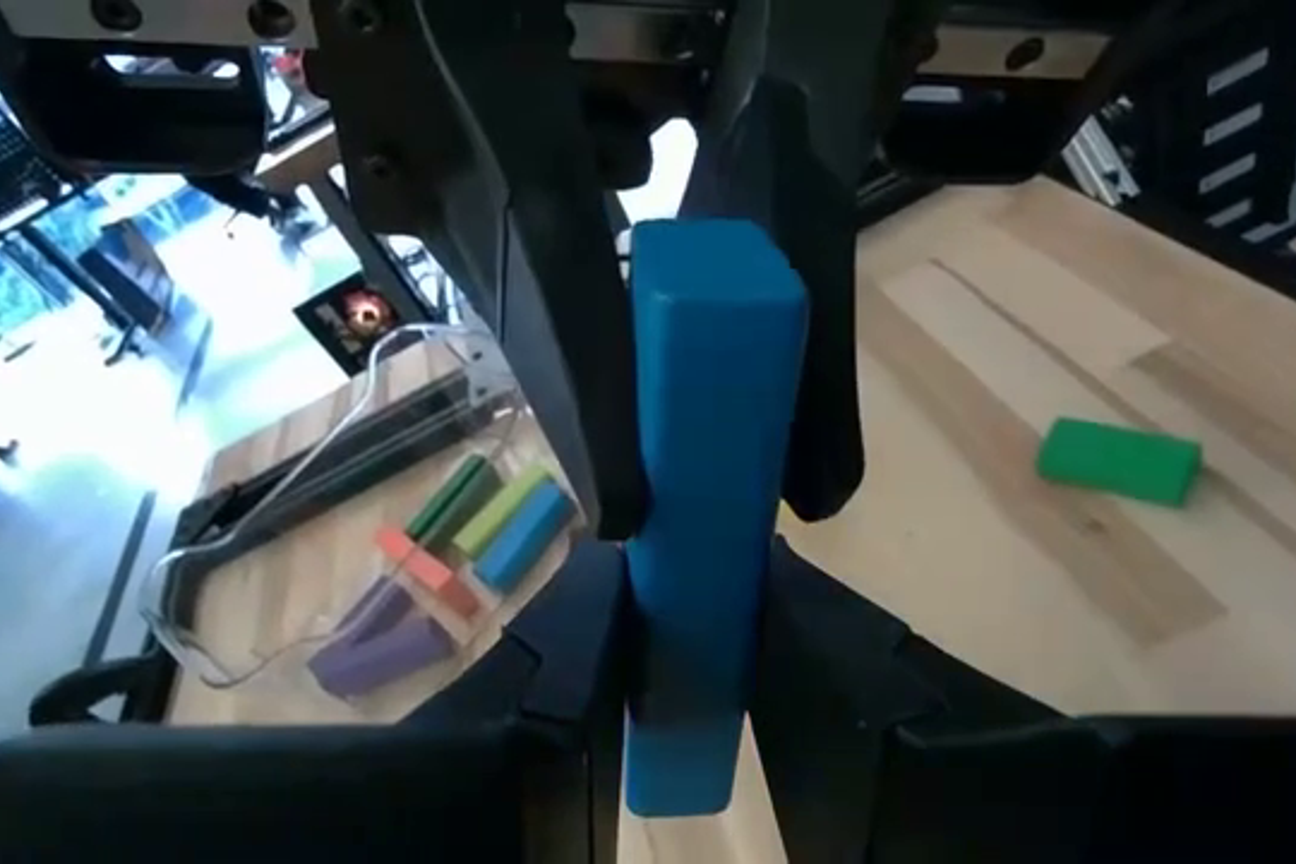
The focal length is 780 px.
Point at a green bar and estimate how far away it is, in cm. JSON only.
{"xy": [478, 531], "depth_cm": 50.5}
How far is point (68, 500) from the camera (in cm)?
310.8
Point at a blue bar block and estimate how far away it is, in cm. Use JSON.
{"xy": [718, 286], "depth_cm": 6.9}
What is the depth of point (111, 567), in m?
2.551
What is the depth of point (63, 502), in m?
3.113
